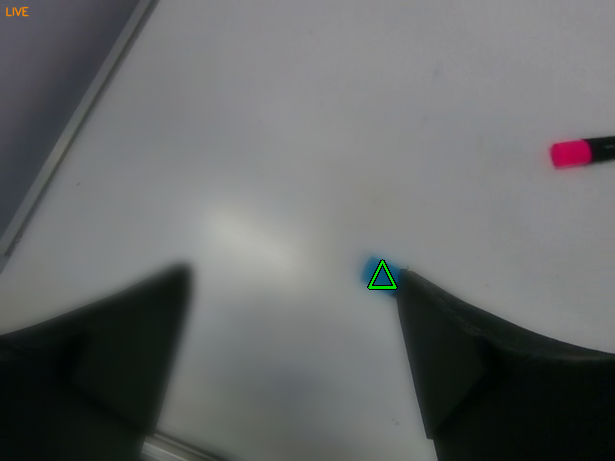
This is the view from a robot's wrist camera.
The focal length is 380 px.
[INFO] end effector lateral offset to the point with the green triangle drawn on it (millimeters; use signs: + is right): +75
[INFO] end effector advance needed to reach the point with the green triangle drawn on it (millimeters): 115
